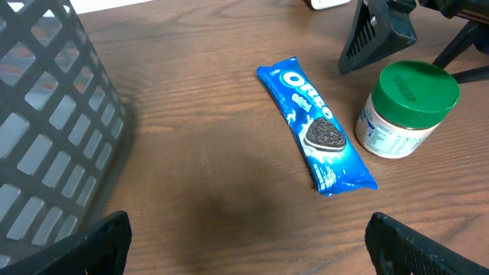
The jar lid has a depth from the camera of 8.6 inches.
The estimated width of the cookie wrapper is 1.9 inches.
